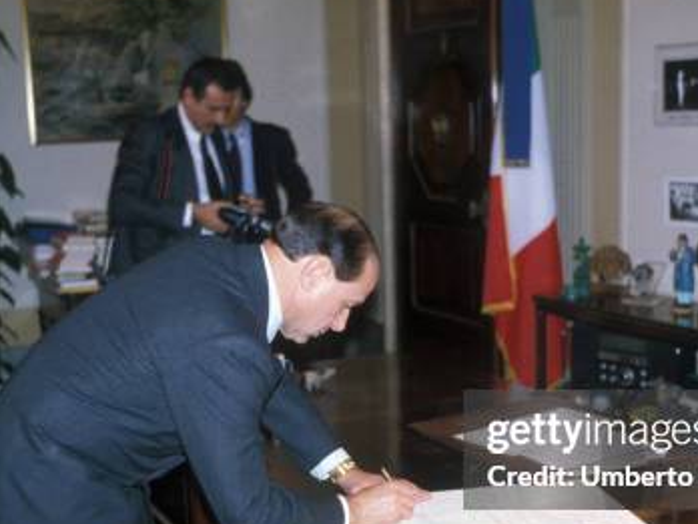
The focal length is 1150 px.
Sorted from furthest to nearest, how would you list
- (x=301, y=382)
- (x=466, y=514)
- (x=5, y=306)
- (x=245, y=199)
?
(x=5, y=306) > (x=245, y=199) > (x=301, y=382) > (x=466, y=514)

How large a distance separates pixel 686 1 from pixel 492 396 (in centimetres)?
243

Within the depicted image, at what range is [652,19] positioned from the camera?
4604 millimetres

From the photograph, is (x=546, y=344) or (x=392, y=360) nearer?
(x=392, y=360)

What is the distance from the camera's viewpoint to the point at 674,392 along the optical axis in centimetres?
245

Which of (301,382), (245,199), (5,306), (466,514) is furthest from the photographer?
(5,306)

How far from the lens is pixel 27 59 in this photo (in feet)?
20.2

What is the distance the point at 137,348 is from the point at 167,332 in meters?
0.08

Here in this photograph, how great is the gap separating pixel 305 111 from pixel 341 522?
17.2ft

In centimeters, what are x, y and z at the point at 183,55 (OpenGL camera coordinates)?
(-92, 115, -650)

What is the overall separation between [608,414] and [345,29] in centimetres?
482

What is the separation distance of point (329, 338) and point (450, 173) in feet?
4.34

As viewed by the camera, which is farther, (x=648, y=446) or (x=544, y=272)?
(x=544, y=272)

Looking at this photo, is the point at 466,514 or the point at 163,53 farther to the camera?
the point at 163,53

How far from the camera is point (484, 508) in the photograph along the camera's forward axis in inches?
75.0

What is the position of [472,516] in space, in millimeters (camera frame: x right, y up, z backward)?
(202, -417, -1869)

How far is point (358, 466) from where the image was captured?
86.6 inches

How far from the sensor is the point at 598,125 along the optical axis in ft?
15.7

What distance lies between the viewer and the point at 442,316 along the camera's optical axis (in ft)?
20.0

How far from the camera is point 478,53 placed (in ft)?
18.1

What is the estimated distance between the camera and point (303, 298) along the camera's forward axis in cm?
186

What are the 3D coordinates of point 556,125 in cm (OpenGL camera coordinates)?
(89, 58, -498)

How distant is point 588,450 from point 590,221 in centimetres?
279
